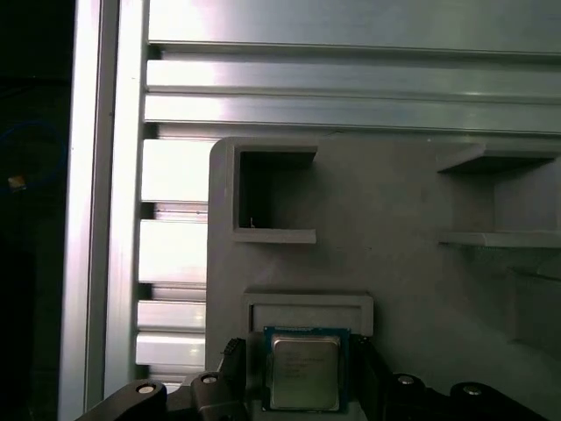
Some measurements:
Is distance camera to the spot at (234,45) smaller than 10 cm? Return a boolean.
false
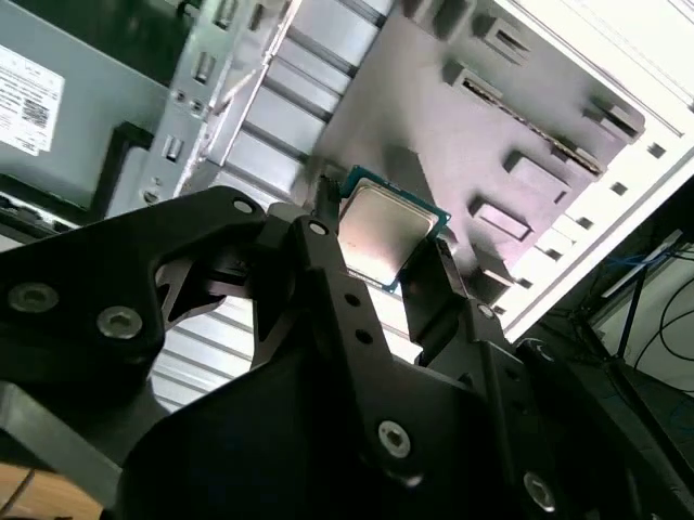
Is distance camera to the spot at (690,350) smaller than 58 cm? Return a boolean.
false
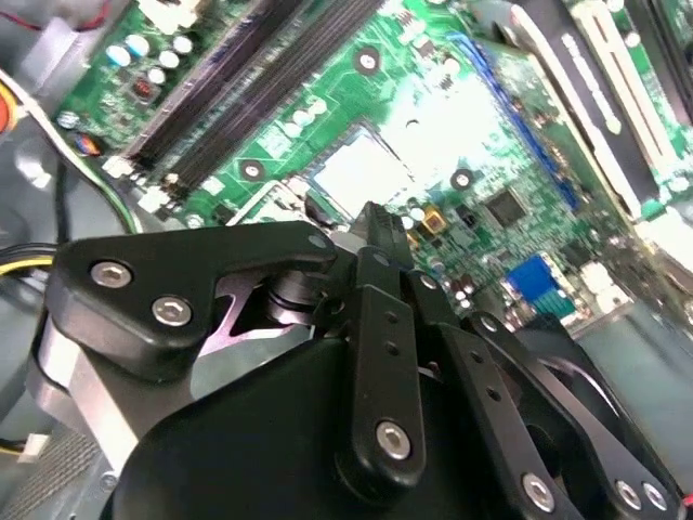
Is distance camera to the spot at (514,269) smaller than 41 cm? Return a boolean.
true
